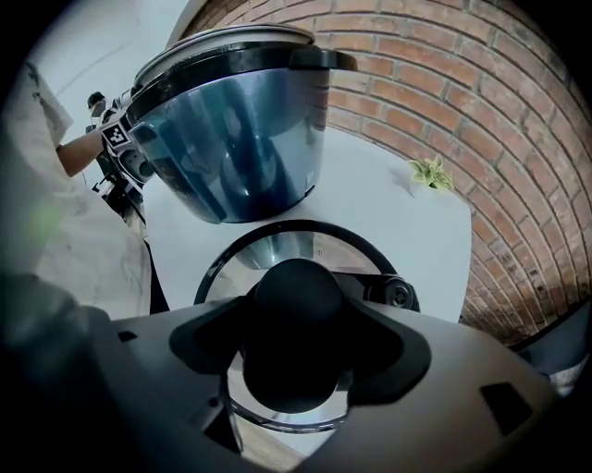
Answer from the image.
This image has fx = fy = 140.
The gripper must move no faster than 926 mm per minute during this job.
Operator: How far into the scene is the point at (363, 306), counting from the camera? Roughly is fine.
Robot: 8 cm.
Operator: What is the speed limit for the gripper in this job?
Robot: The gripper's speed limit is 926 mm per minute.
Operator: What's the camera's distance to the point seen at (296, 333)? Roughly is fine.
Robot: 9 cm.
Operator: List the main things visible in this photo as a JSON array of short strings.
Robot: ["shiny blue pot", "round lid with a dark rim", "white table", "small green plant", "brick wall", "gripper", "person's arm"]
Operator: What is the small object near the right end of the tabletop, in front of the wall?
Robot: A small green plant
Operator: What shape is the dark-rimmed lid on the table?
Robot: Round
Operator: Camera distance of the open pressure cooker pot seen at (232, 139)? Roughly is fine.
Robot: 10 cm.
